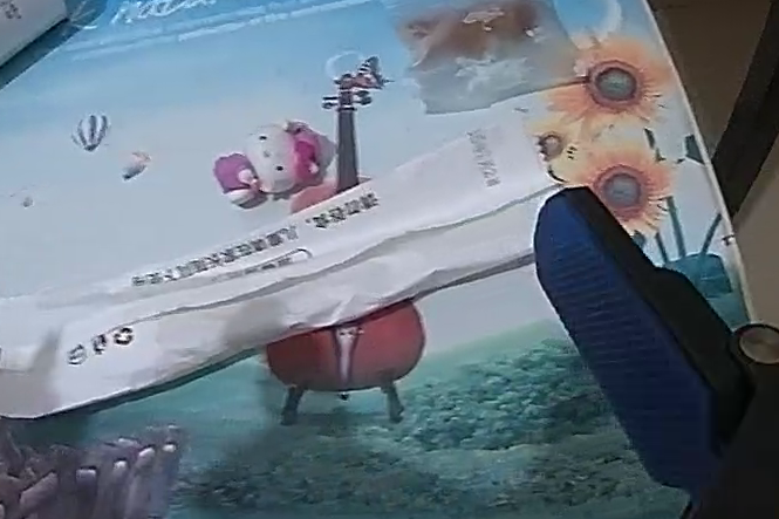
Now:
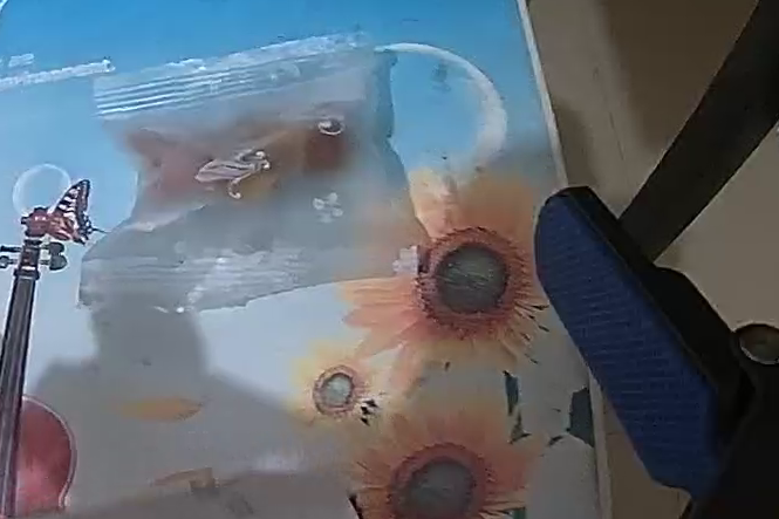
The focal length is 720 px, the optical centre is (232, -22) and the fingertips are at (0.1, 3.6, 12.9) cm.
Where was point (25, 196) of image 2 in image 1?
[334, 70]
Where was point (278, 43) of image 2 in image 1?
out of view
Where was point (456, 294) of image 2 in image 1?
[609, 92]
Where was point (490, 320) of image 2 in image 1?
[630, 103]
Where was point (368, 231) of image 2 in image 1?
[553, 64]
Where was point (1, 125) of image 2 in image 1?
[307, 34]
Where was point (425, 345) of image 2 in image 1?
[597, 117]
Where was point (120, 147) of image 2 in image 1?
[398, 33]
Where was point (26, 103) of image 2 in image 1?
[323, 20]
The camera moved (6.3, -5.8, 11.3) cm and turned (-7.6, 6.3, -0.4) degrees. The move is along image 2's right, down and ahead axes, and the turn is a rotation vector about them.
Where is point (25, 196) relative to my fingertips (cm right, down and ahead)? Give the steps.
In image 1: (334, 70)
Lens distortion: too large to triangulate
Depth ≈ 17.2 cm
Right of the camera ≈ -5.3 cm
Down from the camera ≈ 5.5 cm
From the fingertips = (right, down, depth) − fingertips = (-5.3, 5.5, 17.2) − (0.1, 3.6, 12.9) = (-5.4, 1.9, 4.3) cm
Between the fingers? no
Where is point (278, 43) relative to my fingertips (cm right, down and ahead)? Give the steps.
In image 1: out of view, so can't triangulate
Depth ≈ 19.5 cm
Right of the camera = (x − centre x) × depth ÷ focal length = (278 − 232) × 19.5 ÷ 720 = 1.2 cm
Down from the camera = (y − centre y) × depth ÷ focal length = (43 − (-22)) × 19.5 ÷ 720 = 1.8 cm
From the fingertips = (right, down, depth) − fingertips = (1.2, 1.8, 19.5) − (0.1, 3.6, 12.9) = (1.1, -1.8, 6.6) cm
Between the fingers? no
